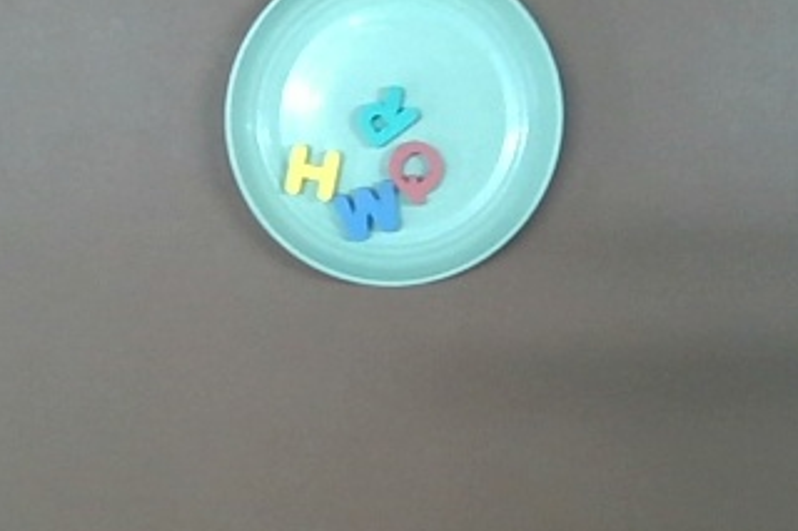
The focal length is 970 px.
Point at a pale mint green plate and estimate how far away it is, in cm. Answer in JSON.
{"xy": [405, 18], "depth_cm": 58.5}
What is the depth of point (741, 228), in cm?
59.5
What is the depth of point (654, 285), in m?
0.601
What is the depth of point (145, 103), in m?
0.603
